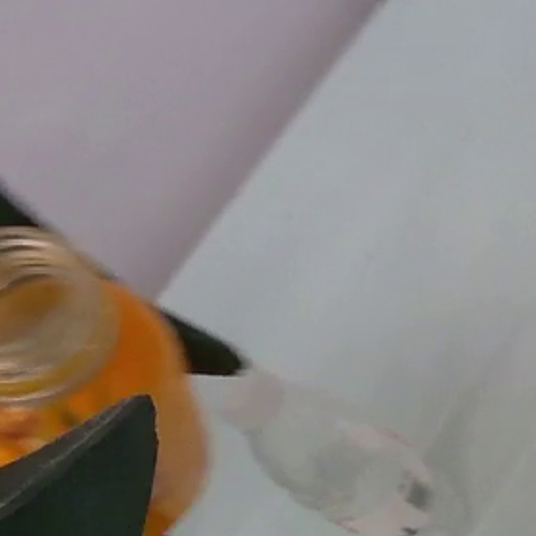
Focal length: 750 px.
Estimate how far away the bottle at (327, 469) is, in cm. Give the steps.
True span ~ 5.7 cm
Edge pixels: (306, 506), (359, 416)
Span in the image = sqrt((359 - 306)**2 + (506 - 416)**2) = 104 px
Depth = focal length * true span / span in the image = 750 * 5.7 / 104 = 41.1 cm
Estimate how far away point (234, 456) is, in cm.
65.8
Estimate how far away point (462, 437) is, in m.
0.553
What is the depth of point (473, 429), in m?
0.552
